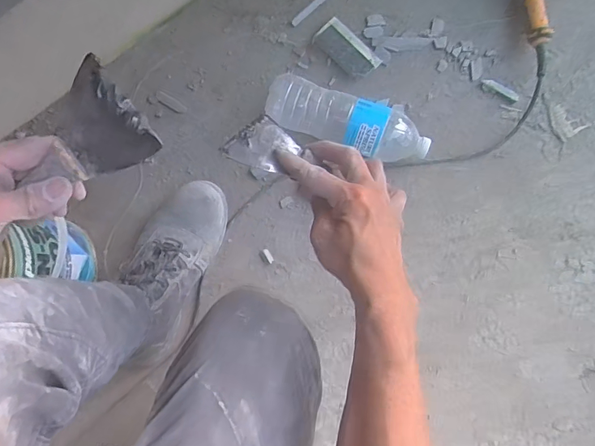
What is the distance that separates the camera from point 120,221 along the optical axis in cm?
69.1

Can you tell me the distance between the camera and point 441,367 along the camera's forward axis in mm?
646

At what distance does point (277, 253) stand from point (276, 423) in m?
0.327

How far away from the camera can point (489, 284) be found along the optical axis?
654 mm

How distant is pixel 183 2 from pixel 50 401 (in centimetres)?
66.0

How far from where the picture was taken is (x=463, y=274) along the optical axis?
2.172 ft

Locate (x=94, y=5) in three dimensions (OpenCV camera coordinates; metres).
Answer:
(-0.284, -0.306, 0.607)

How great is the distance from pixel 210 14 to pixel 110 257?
17.25 inches

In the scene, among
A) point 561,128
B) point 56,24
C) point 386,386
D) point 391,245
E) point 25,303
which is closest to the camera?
point 25,303

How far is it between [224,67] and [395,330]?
21.94 inches

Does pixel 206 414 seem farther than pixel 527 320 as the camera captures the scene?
No

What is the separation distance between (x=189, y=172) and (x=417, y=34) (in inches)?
17.41

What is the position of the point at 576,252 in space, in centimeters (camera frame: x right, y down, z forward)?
(43.6, 4.6, 65.5)

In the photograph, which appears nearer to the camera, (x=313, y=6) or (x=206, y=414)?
(x=206, y=414)

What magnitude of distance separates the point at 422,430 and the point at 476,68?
589 mm

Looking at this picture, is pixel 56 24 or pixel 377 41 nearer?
pixel 56 24

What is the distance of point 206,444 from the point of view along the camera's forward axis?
365 millimetres

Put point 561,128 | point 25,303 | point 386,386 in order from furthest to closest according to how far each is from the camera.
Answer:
1. point 561,128
2. point 386,386
3. point 25,303

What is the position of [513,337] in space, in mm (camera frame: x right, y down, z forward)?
(331, 175, 645)

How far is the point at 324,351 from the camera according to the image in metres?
0.663

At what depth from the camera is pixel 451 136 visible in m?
0.682

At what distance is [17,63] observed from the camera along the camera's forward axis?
0.587 metres

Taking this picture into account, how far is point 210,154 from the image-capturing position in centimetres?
70.4
